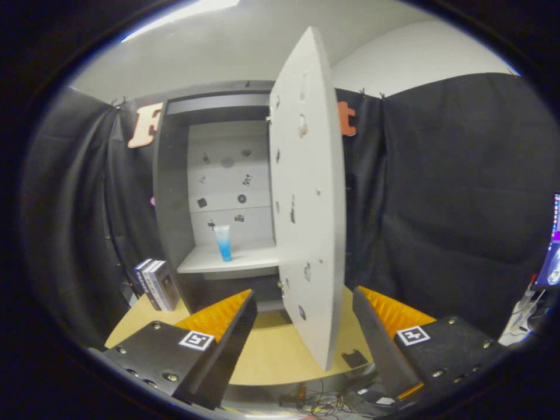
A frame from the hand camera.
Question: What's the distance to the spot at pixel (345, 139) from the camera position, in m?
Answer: That's 1.03 m.

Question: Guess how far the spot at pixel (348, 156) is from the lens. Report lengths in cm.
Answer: Close to 105 cm.

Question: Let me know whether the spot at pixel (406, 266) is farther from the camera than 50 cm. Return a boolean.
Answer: True

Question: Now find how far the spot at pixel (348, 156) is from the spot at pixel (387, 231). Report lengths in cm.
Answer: ~61 cm

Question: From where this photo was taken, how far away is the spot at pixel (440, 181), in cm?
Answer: 71 cm or so.

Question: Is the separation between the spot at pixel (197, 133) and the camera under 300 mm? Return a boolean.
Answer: False

